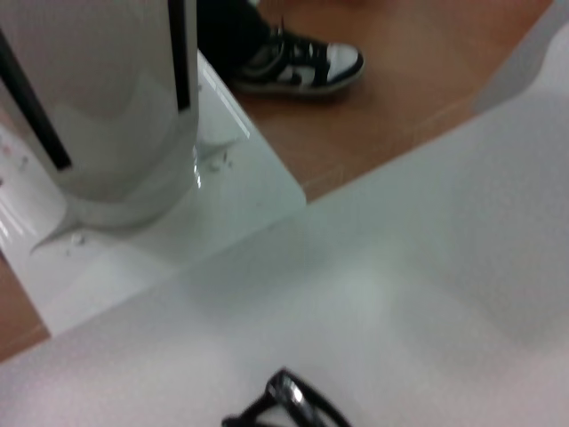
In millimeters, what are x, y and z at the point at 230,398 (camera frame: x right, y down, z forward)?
(-25, 77, 228)

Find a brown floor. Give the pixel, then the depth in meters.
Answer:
(418, 62), 1.022 meters

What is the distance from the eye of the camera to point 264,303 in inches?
9.45

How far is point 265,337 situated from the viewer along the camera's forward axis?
0.237m

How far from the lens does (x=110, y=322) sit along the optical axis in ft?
0.751

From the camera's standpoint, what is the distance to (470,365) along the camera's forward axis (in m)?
0.246

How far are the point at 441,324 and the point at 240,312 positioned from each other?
0.304 feet

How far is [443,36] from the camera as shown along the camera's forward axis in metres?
1.066

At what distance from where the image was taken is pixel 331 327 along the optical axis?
9.49 inches

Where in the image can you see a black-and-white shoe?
[298,64]

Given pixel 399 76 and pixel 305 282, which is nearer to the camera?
pixel 305 282

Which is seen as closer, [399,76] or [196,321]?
[196,321]

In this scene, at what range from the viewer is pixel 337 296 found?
245 mm

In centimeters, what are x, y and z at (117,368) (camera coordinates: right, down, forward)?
(-7.1, 6.4, 22.4)

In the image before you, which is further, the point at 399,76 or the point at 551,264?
the point at 399,76

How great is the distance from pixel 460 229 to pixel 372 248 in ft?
0.153

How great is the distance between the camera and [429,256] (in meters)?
0.258

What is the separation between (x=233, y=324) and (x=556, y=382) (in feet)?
0.493

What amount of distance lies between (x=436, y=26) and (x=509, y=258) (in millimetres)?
921
